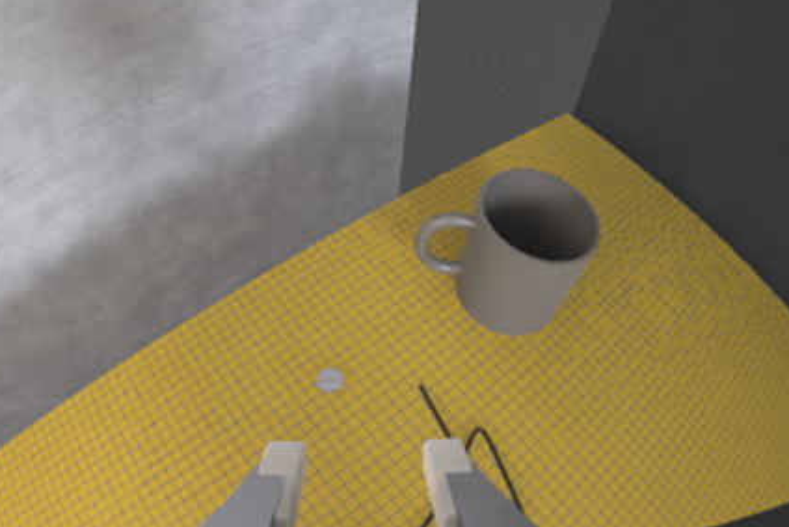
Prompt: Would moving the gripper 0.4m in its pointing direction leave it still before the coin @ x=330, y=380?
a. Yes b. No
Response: b. No

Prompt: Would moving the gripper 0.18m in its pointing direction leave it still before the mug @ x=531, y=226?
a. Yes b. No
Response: a. Yes

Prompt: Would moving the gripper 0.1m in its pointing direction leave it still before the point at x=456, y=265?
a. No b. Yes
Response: b. Yes

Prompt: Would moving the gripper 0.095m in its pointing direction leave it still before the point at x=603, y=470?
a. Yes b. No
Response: a. Yes

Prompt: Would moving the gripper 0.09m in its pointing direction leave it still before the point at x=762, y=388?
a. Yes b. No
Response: a. Yes

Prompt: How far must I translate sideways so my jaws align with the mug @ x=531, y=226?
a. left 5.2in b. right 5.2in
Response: b. right 5.2in

